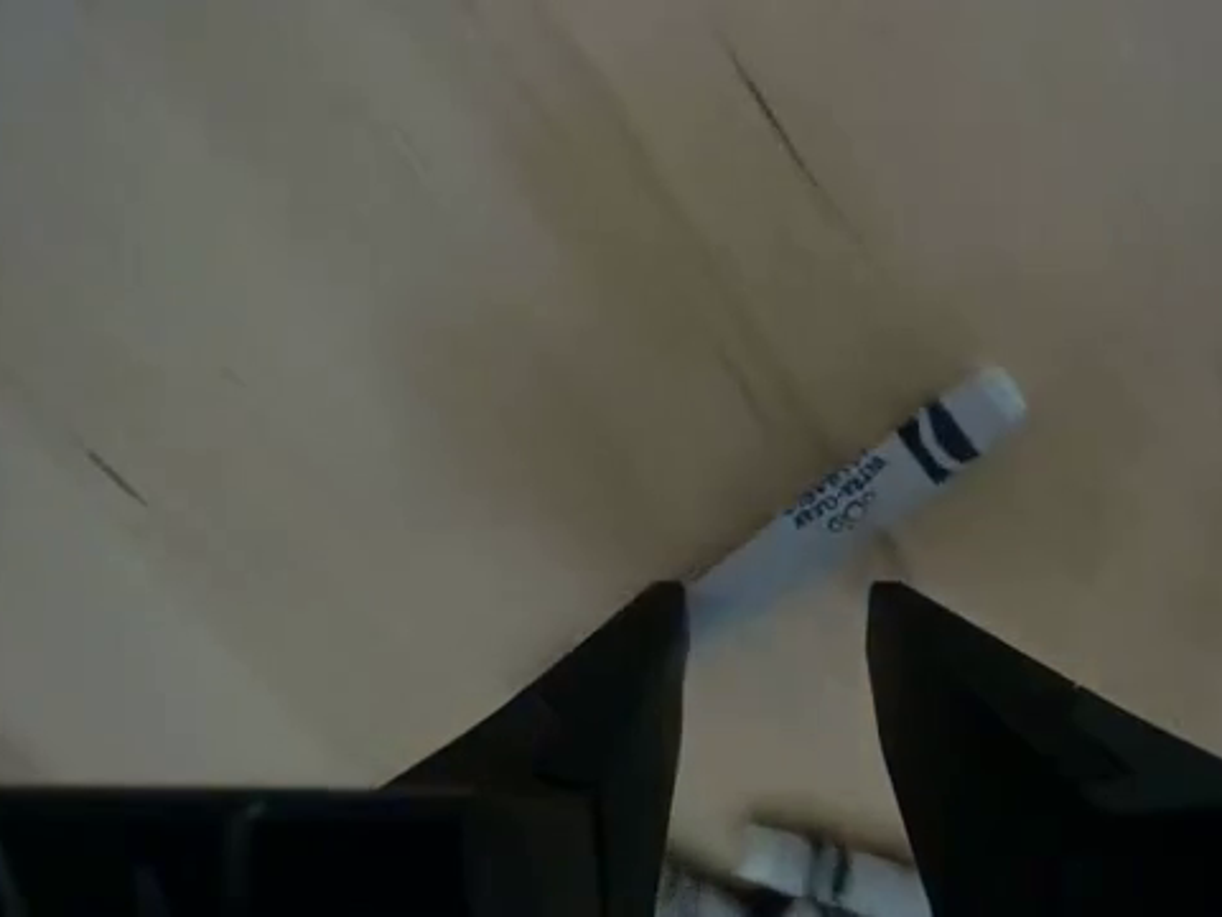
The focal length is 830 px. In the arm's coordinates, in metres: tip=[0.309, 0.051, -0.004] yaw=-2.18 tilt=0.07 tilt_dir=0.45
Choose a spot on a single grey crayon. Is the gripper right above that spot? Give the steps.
Single grey crayon: at (882, 485)
Where the gripper would land: (782, 583)
Offset right in the picture ≈ 0.012 m
Offset up in the picture ≈ 0.014 m
Picture right, in the arm's axes = (cos(yaw), sin(yaw)) = (cos(-2.18), sin(-2.18)) = (-0.572, -0.820)
Picture up, in the arm's axes = (-sin(yaw), cos(yaw)) = (0.820, -0.572)
Move = offset right × picture right + offset up × picture up = 0.012 × (-0.572, -0.820) + 0.014 × (0.820, -0.572) = (0.005, -0.018) m
Target = tip + move = (0.309, 0.051) + (0.005, -0.018) = (0.314, 0.033) m
Length of the move = √(0.005² + (-0.018)²) = 0.019 m
Lined up (within 0.02 m)? 0.019 < 0.02, so yes
